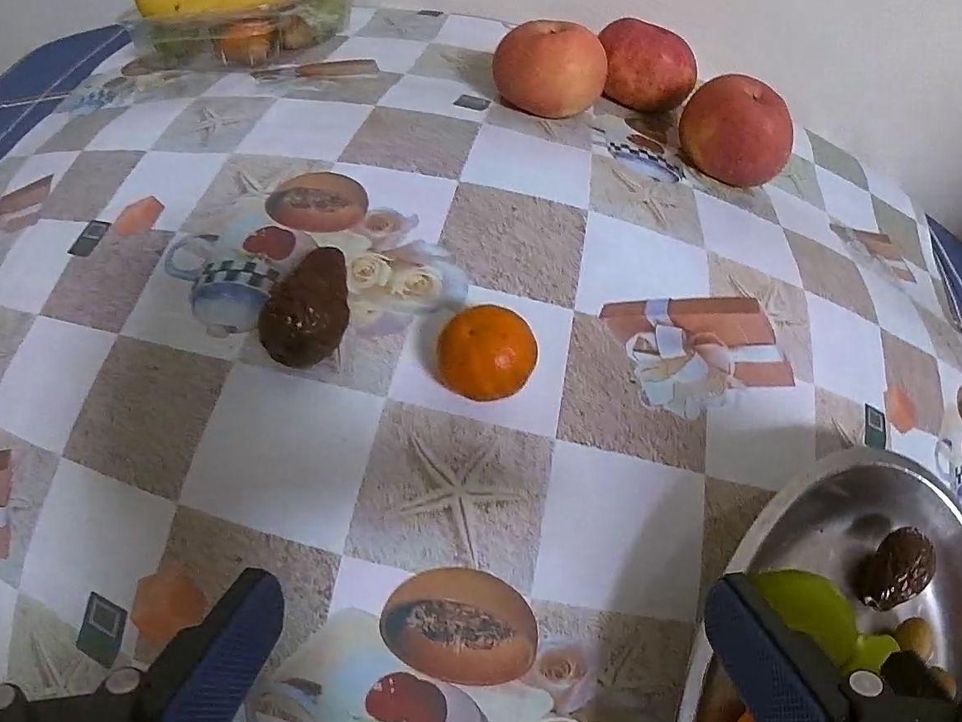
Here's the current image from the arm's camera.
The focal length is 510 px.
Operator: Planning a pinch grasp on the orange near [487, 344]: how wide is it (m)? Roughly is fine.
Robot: ~0.04 metres
